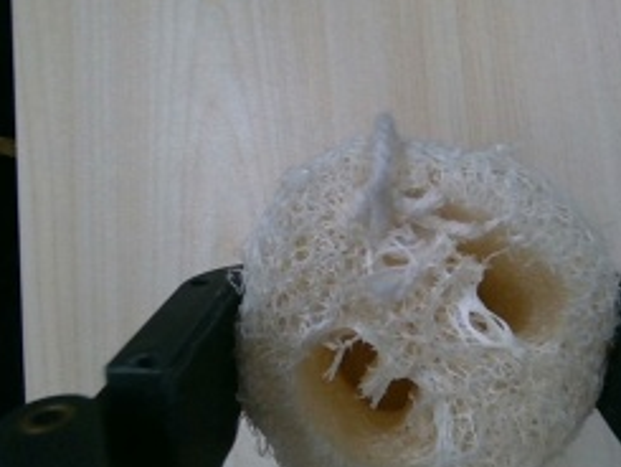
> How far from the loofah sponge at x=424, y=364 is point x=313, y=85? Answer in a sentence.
A string stretched from point x=313, y=85 to the loofah sponge at x=424, y=364 would measure 12.1 centimetres.
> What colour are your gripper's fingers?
Your gripper's fingers are black.
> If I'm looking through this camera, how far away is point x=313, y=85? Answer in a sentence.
The distance between the camera and point x=313, y=85 comes out to 17.6 centimetres.
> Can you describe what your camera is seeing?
A pale loofah sponge with a short loop of cord is held between dark gripper fingers, in front of a light wood-grain surface.
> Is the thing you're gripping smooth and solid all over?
No, it has a rough, fibrous mesh texture with holes in it.
